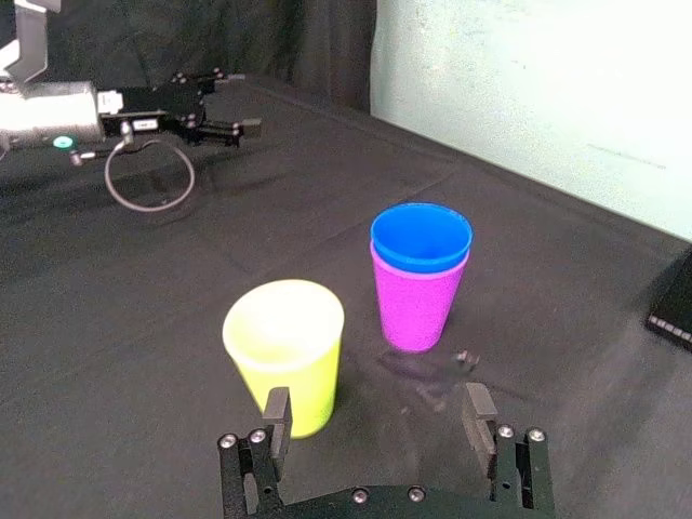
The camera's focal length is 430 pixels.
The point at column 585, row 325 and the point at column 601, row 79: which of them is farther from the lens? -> The point at column 601, row 79 is the farther one.
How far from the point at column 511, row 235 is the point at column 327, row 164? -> Straight line: 25.2 cm.
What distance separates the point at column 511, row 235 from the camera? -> It's about 42.2 cm away.
